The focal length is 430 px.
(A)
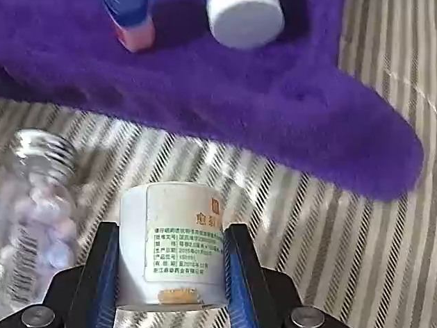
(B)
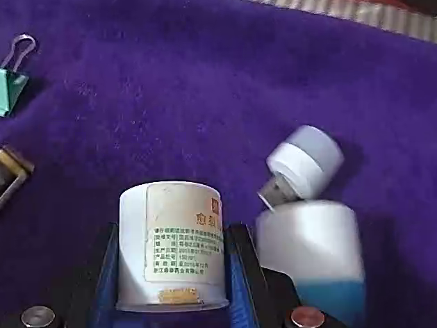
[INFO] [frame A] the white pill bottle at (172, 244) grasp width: 0.026 meters
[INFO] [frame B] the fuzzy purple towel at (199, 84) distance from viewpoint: 0.207 meters
